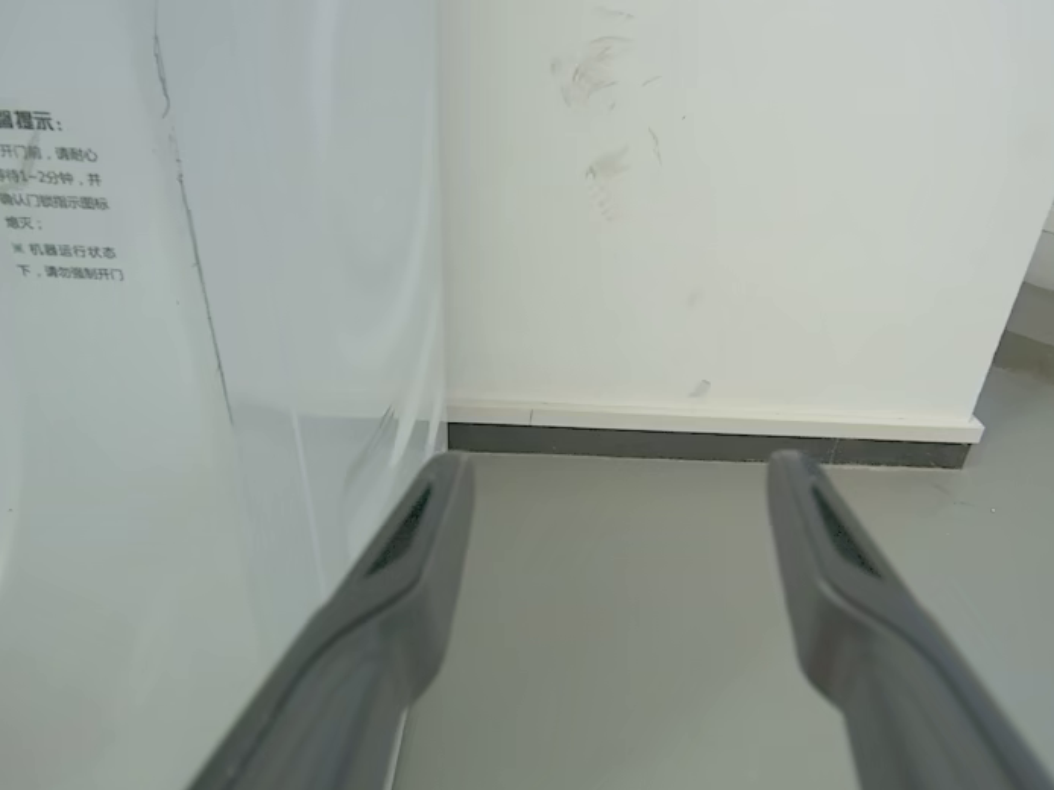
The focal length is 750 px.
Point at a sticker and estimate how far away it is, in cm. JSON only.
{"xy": [43, 164], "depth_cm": 19.9}
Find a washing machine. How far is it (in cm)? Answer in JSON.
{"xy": [43, 389], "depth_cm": 23.5}
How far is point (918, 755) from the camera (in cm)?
7.0
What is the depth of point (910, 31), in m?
0.765
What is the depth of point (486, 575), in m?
0.805
